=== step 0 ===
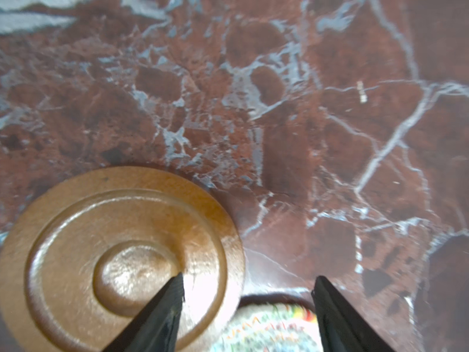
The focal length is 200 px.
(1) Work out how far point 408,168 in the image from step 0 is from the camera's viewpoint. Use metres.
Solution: The distance from the camera to point 408,168 in the image from step 0 is 0.128 metres.
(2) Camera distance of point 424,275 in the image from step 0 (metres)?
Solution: The range from the camera to point 424,275 in the image from step 0 is 0.148 metres.
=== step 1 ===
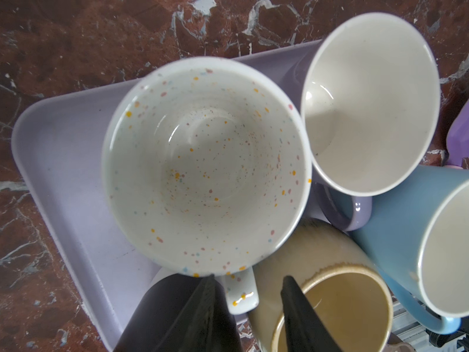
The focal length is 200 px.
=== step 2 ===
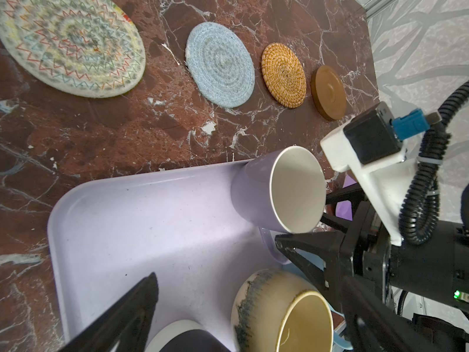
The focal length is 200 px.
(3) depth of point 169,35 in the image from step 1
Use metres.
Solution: Measured from the camera, point 169,35 in the image from step 1 is 0.161 metres away.
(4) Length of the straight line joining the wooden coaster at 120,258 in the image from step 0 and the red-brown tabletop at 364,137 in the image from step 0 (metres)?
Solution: The wooden coaster at 120,258 in the image from step 0 and the red-brown tabletop at 364,137 in the image from step 0 are 0.152 metres apart.
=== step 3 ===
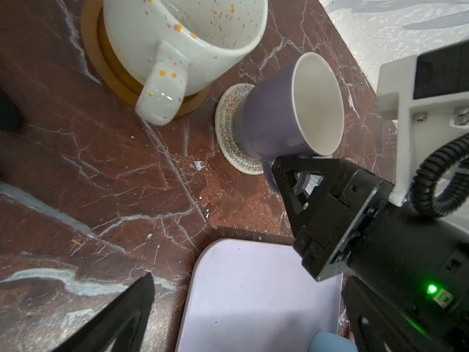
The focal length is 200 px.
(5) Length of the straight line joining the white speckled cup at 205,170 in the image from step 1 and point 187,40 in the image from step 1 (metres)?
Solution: Straight-line distance, the white speckled cup at 205,170 in the image from step 1 to point 187,40 in the image from step 1: 0.100 metres.
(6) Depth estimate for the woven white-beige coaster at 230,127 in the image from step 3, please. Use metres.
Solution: Along the camera's viewing axis, the woven white-beige coaster at 230,127 in the image from step 3 is 0.230 metres out.
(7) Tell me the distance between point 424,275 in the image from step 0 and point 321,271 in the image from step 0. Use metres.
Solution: The vector from point 424,275 in the image from step 0 to point 321,271 in the image from step 0 has a length of 0.096 metres.
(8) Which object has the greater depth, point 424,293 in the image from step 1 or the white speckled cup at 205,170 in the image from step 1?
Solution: Between point 424,293 in the image from step 1 and the white speckled cup at 205,170 in the image from step 1, the object deeper in the scene is the white speckled cup at 205,170 in the image from step 1.
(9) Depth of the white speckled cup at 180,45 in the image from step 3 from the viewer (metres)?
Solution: Seen from the camera, the white speckled cup at 180,45 in the image from step 3 lies at a depth of 0.108 metres.
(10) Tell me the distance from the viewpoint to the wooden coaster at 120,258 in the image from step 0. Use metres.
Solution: The wooden coaster at 120,258 in the image from step 0 is at a depth of 0.102 metres.
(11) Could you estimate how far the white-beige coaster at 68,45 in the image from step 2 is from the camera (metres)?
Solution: The photo places the white-beige coaster at 68,45 in the image from step 2 at a depth of 0.188 metres.
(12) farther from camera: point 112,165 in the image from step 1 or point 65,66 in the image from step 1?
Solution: Measured from the camera, the farther of point 112,165 in the image from step 1 and point 65,66 in the image from step 1 is point 65,66 in the image from step 1.
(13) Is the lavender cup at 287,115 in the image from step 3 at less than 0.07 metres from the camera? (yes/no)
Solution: no
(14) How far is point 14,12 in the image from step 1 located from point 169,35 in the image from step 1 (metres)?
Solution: The real-world distance between point 14,12 in the image from step 1 and point 169,35 in the image from step 1 is approximately 0.100 metres.
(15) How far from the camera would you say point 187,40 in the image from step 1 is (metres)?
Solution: The range from the camera to point 187,40 in the image from step 1 is 0.163 metres.
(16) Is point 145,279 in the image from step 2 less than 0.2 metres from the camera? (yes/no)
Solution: yes
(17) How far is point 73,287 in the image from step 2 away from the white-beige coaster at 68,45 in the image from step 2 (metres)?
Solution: The real-world distance between point 73,287 in the image from step 2 and the white-beige coaster at 68,45 in the image from step 2 is approximately 0.197 metres.
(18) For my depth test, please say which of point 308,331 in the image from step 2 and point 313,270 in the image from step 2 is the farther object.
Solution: Comparing point 313,270 in the image from step 2 and point 308,331 in the image from step 2, the more distant object is point 308,331 in the image from step 2.
